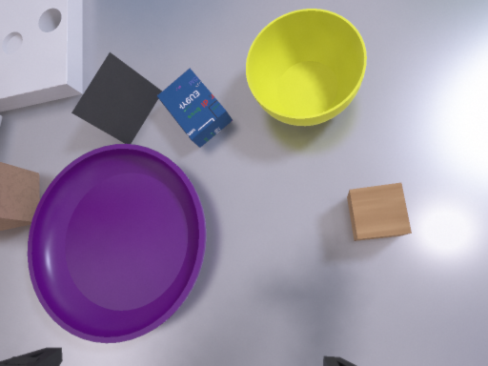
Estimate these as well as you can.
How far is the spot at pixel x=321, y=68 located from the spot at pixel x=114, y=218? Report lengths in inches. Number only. 8.9
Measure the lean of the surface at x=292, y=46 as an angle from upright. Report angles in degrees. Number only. 31
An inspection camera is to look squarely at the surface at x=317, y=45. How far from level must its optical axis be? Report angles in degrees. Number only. 33
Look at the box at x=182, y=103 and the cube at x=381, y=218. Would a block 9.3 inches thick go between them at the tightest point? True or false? False.
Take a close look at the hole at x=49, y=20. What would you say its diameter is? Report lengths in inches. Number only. 1.1
